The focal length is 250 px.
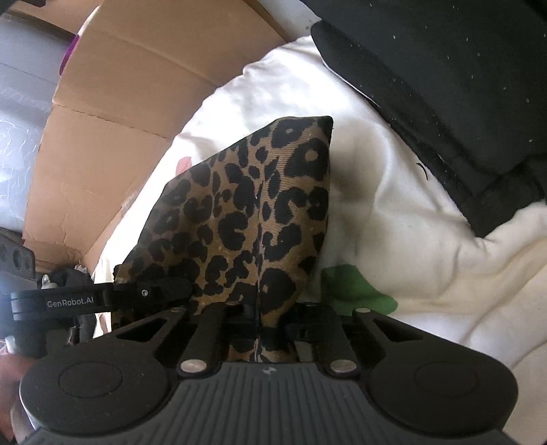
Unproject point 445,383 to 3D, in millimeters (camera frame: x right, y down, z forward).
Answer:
(42, 36, 43)

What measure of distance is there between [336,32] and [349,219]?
0.527ft

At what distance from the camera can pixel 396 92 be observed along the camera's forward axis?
13.3cm

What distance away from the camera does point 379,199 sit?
14.3 cm

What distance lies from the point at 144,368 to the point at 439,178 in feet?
0.55

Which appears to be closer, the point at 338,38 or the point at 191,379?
the point at 191,379

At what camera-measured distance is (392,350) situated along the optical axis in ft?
0.19

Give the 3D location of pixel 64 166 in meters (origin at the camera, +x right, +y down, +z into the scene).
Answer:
(-0.351, -0.118, 0.300)

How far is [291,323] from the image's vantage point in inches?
3.68

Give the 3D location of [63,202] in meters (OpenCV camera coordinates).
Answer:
(-0.427, -0.069, 0.377)

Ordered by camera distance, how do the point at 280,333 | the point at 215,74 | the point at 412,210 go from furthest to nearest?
the point at 215,74
the point at 412,210
the point at 280,333

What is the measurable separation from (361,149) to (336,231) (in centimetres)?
5.9

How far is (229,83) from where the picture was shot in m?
0.27

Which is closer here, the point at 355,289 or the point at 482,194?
the point at 482,194

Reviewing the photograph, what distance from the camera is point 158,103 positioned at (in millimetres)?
278

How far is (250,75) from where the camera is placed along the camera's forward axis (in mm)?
255

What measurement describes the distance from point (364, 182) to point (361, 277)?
0.06 m

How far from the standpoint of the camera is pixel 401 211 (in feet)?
0.45

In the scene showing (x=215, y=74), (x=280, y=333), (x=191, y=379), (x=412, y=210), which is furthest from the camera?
(x=215, y=74)

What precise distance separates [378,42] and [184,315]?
0.20 meters

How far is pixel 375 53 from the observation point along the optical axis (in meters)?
0.13

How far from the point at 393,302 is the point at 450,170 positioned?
0.09 meters
